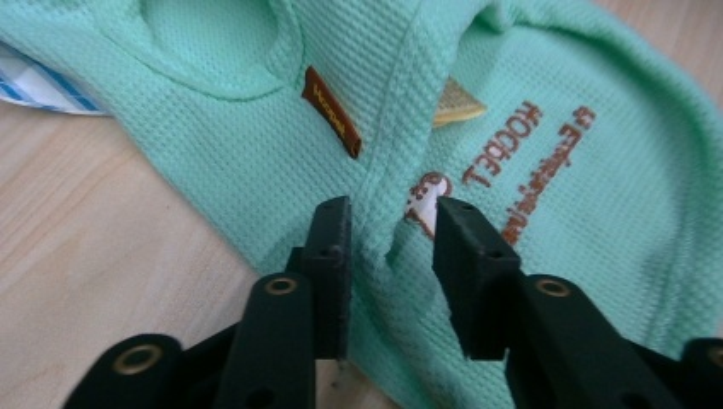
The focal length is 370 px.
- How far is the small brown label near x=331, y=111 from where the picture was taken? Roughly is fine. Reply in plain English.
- The camera sees the small brown label near x=331, y=111 at a depth of 4 inches.
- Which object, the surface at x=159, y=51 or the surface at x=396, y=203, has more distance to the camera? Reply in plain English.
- Of the pair the surface at x=159, y=51 and the surface at x=396, y=203, the one farther out is the surface at x=159, y=51.
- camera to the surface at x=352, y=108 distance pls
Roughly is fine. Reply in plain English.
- The surface at x=352, y=108 is at a depth of 4 inches.
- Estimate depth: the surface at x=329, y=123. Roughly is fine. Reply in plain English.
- The surface at x=329, y=123 lies at roughly 5 inches from the camera.
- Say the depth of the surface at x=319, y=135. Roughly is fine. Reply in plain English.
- The image puts the surface at x=319, y=135 at a depth of 5 inches.
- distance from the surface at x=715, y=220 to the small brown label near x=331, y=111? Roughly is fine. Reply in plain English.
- The vector from the surface at x=715, y=220 to the small brown label near x=331, y=111 has a length of 5 inches.
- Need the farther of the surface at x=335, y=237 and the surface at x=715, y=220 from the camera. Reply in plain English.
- As for the surface at x=335, y=237 and the surface at x=715, y=220, the farther away is the surface at x=715, y=220.
